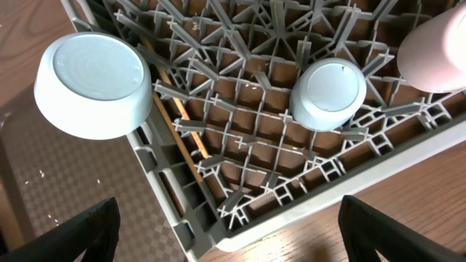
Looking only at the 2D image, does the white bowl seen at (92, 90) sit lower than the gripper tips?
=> no
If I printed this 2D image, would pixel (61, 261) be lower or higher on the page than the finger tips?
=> lower
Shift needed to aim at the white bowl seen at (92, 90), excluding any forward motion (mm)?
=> left: 132 / up: 13
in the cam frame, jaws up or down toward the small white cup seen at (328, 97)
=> up
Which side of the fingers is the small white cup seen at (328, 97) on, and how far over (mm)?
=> right: 85
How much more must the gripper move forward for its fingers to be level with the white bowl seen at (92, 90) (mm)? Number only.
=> 145
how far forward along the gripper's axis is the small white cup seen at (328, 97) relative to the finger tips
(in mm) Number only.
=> 131
